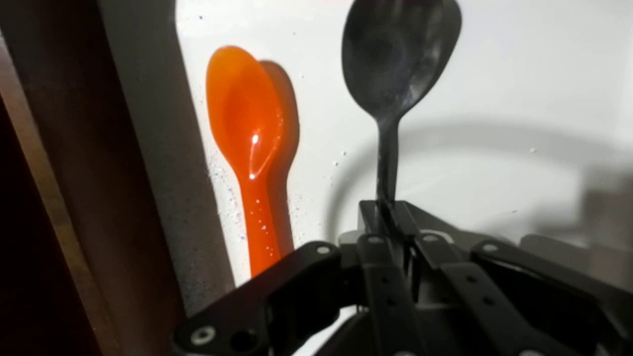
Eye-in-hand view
The orange spoon at (251, 157) lies at roughly 16.3 centimetres from the camera.
As far as I can tell, the surface at (227, 97) is 15.7 centimetres from the camera.
The grey spoon at (391, 94) lies at a distance from the orange spoon at (251, 157) of about 6.7 centimetres.
As the crow flies, the surface at (231, 49) to the surface at (93, 95) is 5.9 centimetres.
The depth of the surface at (413, 160) is 16.6 centimetres.
The surface at (231, 49) appears at a camera distance of 14.8 centimetres.
Looking through the camera, the grey spoon at (391, 94) is about 15.4 centimetres away.
The vector from the surface at (131, 265) to the surface at (413, 160) has a length of 13.6 centimetres.
